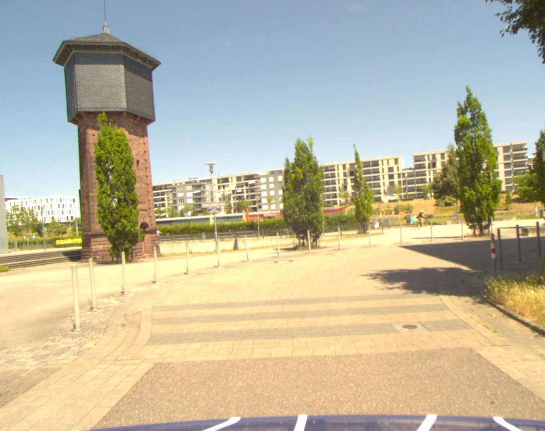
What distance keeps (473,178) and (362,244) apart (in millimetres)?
6565

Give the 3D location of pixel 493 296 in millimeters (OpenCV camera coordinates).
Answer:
(3587, 1297, 5796)

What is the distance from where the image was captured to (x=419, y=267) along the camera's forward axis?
36.2 feet

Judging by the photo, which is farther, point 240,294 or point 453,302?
point 240,294

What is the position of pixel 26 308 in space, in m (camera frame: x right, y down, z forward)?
(-5.24, 2.03, 8.75)

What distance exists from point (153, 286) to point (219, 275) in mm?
2327

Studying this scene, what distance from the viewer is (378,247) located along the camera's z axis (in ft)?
56.7

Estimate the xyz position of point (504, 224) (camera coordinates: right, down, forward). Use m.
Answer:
(19.57, 0.72, 30.22)

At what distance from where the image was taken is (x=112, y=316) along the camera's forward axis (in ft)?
24.5

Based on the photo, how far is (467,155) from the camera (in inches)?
732

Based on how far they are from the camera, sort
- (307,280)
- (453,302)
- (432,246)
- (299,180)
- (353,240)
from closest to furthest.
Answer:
(453,302)
(307,280)
(432,246)
(299,180)
(353,240)

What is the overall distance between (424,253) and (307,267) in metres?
4.97

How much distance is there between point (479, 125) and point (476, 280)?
1307 centimetres

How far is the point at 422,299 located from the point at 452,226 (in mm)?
29239

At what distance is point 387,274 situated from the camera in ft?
33.1

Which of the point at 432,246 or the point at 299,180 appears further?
the point at 299,180

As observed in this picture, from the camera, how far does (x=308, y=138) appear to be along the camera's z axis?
17786mm

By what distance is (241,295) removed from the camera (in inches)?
338

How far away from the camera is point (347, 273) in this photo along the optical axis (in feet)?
35.4

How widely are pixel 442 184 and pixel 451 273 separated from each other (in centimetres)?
3137

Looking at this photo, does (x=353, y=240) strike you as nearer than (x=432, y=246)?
No

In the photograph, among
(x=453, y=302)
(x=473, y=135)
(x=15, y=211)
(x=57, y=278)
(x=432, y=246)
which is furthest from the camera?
(x=15, y=211)

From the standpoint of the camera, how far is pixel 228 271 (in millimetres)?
12871
